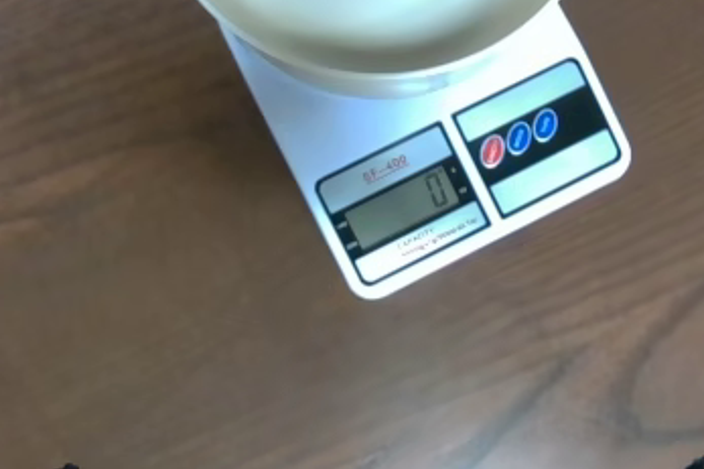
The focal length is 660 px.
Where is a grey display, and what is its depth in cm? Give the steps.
Location: (423, 197)
Edge pixels: (353, 232), (451, 183)
Size in pixels = √((451 − 353)² + (232 − 183)²) = 110 px
True size ≈ 5.2 cm
Distance = focal length × true size ÷ size in pixels = 660 × 5.2 ÷ 110 = 31.2 cm
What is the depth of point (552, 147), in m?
0.316
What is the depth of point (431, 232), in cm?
31.3
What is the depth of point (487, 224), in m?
0.315
